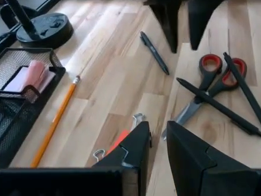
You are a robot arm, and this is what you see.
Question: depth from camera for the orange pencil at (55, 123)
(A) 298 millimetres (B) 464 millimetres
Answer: A

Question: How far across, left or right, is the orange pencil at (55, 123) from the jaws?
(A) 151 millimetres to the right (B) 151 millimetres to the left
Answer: B

